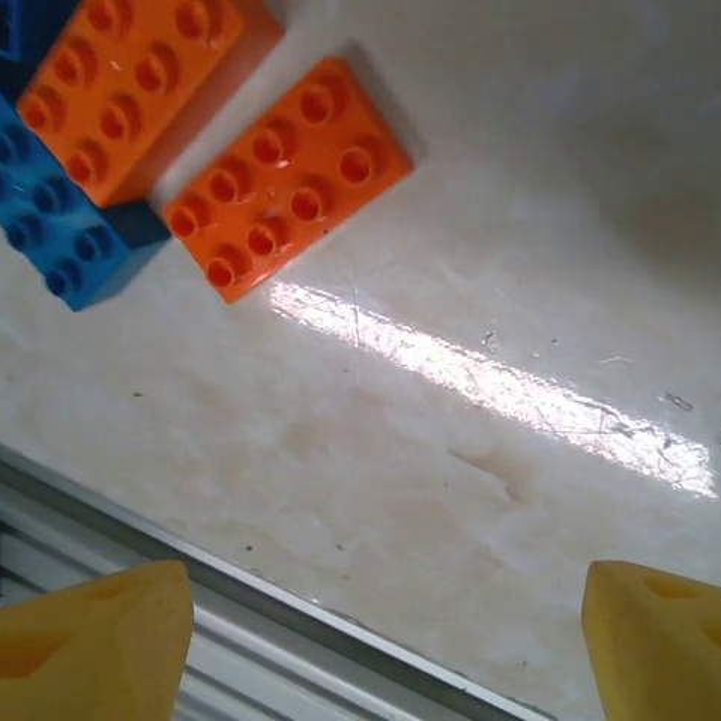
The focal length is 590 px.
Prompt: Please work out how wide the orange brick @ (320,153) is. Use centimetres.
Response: I'd put it at 3.0 cm.

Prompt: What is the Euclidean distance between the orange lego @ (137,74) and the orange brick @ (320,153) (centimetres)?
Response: Best guess: 4.5 cm.

